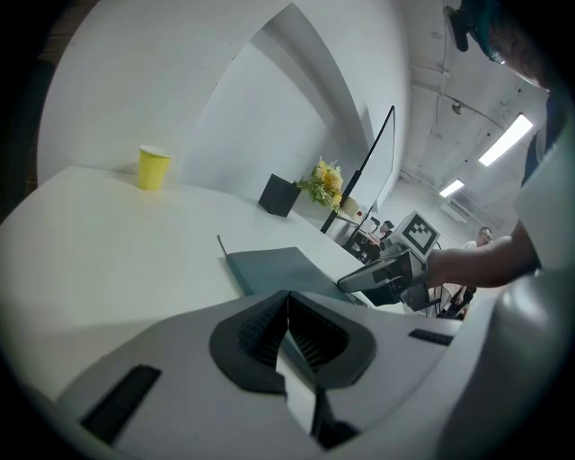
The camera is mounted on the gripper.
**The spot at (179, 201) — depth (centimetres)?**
22.9 centimetres.

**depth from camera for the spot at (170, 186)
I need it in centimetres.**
25.7 centimetres.

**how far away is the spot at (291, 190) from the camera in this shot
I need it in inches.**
17.5 inches.

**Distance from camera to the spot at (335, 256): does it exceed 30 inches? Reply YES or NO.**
NO.

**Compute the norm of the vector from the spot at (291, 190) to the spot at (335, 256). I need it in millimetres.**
259 millimetres.

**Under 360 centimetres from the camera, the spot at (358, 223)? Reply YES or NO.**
YES.

